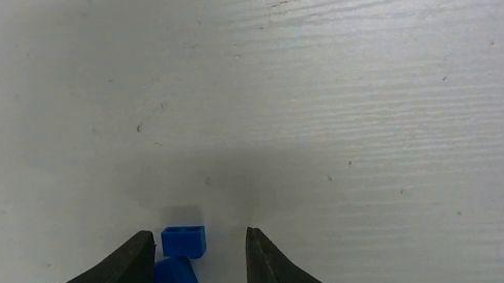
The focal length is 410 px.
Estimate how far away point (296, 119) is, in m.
0.147
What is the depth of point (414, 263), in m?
0.150
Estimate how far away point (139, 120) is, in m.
0.157
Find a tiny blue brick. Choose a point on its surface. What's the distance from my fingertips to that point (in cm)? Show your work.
Where the fingertips would meet: at (199, 238), depth ≈ 14.9 cm
Tiny blue brick: at (185, 239), depth ≈ 15.7 cm
Forward = object depth - fingertip depth = 15.7 - 14.9 = 0.8 cm
Right of the fingertips ≈ -0.6 cm
Down from the fingertips ≈ 0.2 cm
Total distance = √(forward² + right² + down²) = √(0.8² + (-0.6)² + 0.2²) = 1.0 cm
